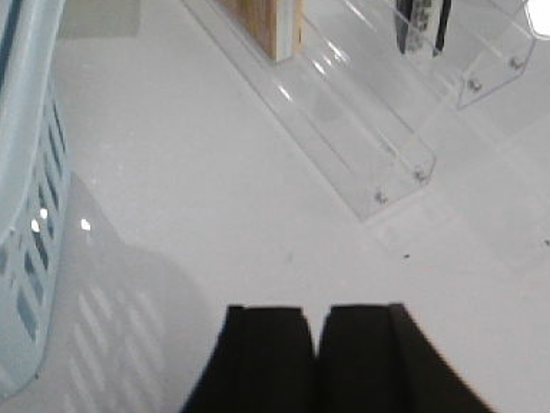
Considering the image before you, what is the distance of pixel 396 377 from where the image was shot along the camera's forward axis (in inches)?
3.85

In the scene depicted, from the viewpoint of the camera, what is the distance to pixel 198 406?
9.0cm

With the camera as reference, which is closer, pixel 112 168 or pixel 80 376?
pixel 80 376

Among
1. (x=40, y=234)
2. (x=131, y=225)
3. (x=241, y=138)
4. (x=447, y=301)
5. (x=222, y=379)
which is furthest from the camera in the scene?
(x=241, y=138)

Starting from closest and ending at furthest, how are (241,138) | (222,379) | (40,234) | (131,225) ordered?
(222,379), (40,234), (131,225), (241,138)

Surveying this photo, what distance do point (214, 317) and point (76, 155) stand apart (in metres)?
0.146

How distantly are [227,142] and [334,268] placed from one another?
0.377 ft

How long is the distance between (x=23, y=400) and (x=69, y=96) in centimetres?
20.6

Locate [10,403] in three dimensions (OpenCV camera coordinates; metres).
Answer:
(-0.135, 0.101, 0.377)

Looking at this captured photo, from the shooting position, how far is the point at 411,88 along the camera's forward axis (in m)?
0.495

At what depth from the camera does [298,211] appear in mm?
440

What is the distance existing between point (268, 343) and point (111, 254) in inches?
13.14

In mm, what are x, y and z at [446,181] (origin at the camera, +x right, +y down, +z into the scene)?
(111, -16, 452)

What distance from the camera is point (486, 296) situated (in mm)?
409

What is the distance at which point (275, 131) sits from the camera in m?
0.473

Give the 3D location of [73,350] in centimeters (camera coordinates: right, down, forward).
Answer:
(-10.8, 7.7, 39.3)

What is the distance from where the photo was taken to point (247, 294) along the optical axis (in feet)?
1.344

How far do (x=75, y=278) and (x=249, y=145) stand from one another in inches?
5.41

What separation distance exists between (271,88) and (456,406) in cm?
42.2

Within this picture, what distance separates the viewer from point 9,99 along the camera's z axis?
245mm

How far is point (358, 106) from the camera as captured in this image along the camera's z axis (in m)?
0.485

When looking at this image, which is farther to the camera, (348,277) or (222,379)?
(348,277)

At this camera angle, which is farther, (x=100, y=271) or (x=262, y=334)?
(x=100, y=271)
